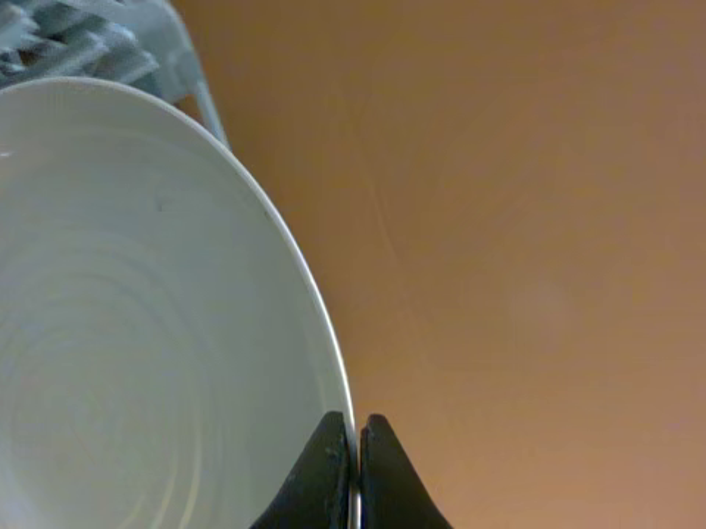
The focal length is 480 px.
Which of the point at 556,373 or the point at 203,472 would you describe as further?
the point at 556,373

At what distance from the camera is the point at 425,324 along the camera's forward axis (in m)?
0.459

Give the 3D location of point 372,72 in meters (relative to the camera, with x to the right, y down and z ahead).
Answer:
(0.019, -0.185, 0.458)

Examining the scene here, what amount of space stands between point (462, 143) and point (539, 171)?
74 millimetres

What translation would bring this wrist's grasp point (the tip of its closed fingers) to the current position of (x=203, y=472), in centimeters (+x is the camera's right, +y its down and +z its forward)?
(-4.1, 2.5, 4.0)

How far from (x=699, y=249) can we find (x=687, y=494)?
0.211m

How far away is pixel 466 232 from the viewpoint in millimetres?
449

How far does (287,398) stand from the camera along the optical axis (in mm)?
125

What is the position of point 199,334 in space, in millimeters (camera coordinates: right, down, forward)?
(-44, 20, 135)

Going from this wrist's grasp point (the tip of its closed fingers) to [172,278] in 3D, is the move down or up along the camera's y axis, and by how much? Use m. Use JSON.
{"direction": "up", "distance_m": 0.031}

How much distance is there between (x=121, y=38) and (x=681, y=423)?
0.551m

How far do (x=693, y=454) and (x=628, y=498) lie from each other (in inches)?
2.62

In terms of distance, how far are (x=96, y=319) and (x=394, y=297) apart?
0.340 m

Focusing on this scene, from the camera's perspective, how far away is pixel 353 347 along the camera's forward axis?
0.470 meters

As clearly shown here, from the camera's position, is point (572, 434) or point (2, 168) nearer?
point (2, 168)

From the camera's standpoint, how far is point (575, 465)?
43.6 centimetres

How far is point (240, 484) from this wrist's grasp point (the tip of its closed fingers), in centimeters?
5.3

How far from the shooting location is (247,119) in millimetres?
472

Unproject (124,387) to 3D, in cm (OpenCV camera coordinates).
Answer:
(-6.9, 3.7, 14.2)

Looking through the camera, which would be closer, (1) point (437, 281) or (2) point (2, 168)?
(2) point (2, 168)

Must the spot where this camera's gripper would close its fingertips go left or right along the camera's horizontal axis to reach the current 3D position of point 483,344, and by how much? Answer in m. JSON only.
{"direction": "right", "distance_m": 0.124}

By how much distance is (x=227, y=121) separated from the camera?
0.475m

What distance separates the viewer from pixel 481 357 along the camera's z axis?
45.1 cm

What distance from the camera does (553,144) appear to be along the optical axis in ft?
1.424

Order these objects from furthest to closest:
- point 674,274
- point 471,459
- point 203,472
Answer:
point 471,459 > point 674,274 > point 203,472

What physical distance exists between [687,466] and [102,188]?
1.614 feet

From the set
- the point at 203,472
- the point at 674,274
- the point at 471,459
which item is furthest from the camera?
the point at 471,459
